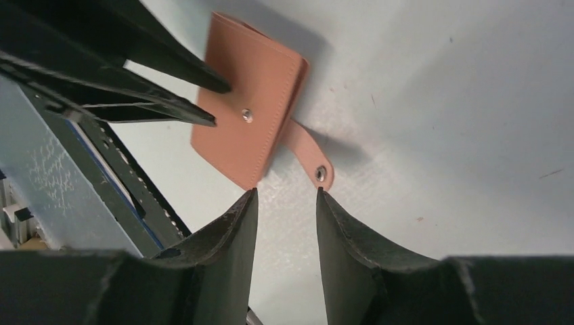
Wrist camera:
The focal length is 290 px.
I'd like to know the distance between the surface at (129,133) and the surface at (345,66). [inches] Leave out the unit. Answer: 10.5
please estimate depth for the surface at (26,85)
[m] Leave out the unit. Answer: 0.159
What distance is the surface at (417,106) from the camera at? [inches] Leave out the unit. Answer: 6.2
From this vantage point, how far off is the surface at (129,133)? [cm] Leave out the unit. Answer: 32.9
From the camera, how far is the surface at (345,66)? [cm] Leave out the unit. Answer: 17.1
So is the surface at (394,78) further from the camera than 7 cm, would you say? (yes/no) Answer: yes
